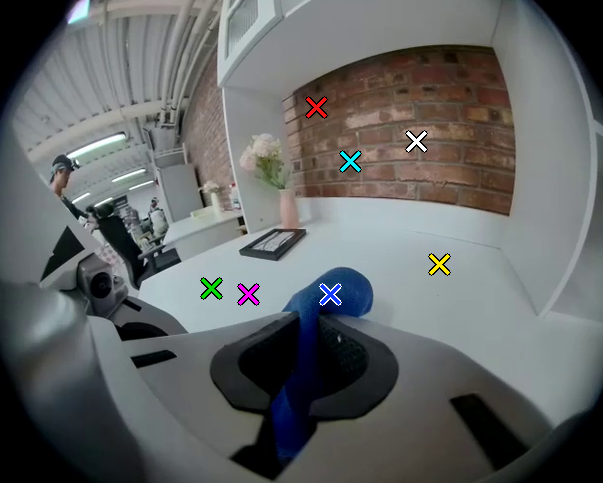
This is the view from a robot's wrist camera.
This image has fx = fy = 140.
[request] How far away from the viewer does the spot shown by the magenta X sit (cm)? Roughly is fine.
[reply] Approx. 21 cm
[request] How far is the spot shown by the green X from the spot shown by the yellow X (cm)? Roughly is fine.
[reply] Approx. 41 cm
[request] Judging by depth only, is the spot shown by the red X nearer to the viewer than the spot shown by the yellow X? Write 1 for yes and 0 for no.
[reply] 0
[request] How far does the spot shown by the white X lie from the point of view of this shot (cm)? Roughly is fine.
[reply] Approx. 28 cm
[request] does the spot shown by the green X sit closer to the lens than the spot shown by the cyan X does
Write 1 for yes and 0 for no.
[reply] 1
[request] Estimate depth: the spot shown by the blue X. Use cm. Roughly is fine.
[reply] Approx. 10 cm
